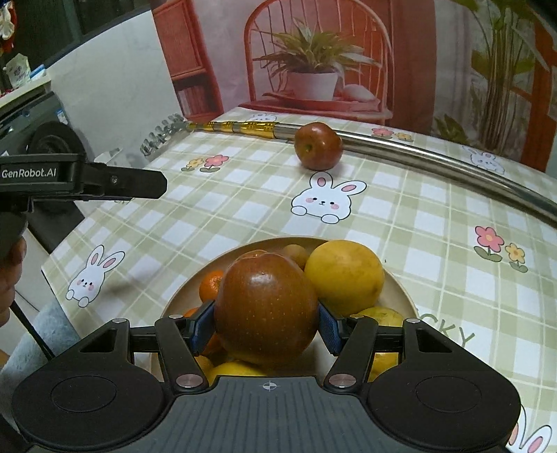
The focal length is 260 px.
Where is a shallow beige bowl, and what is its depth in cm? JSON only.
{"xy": [400, 289], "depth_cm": 20.0}
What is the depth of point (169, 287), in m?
0.290
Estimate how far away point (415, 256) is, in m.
0.258
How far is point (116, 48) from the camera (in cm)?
97.2
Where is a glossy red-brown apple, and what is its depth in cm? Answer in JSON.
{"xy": [266, 308], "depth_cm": 11.5}
